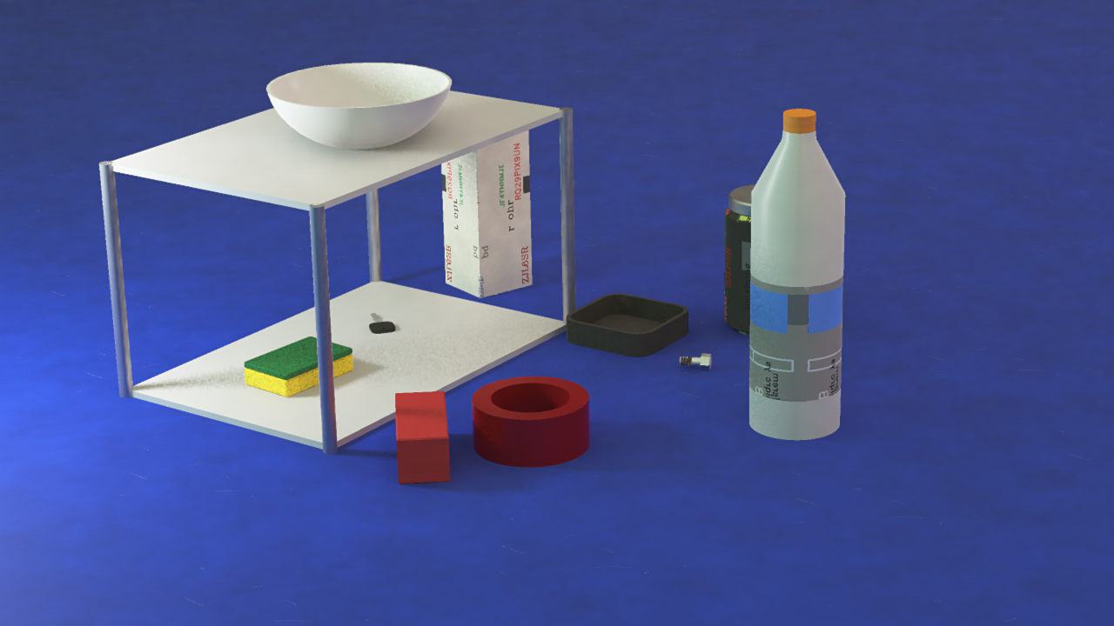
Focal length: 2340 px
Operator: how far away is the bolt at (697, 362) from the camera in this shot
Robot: 241 cm
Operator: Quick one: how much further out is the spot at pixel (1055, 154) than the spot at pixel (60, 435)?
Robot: 86 cm
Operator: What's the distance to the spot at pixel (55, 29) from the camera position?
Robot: 398 cm
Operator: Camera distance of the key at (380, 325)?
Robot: 253 cm
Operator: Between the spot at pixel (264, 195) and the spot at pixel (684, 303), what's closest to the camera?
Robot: the spot at pixel (264, 195)
